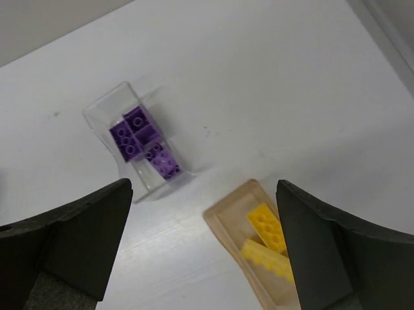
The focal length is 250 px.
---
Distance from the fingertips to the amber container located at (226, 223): 9.2in.
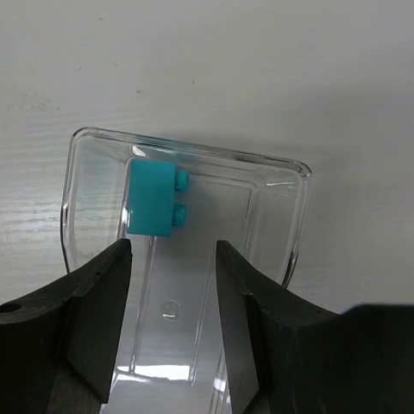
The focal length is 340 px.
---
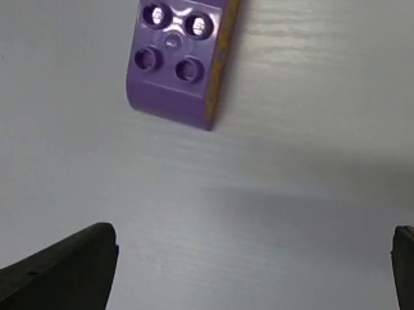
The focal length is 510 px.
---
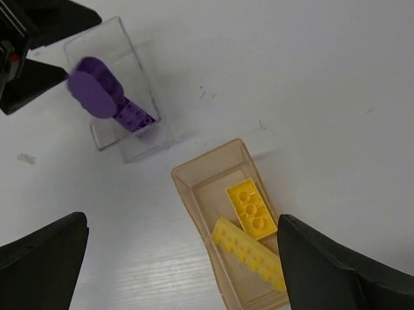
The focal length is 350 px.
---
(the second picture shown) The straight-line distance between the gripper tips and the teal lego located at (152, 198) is 0.9in.
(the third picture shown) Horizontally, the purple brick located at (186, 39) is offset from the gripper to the left.
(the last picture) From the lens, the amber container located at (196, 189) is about 16.2in away.
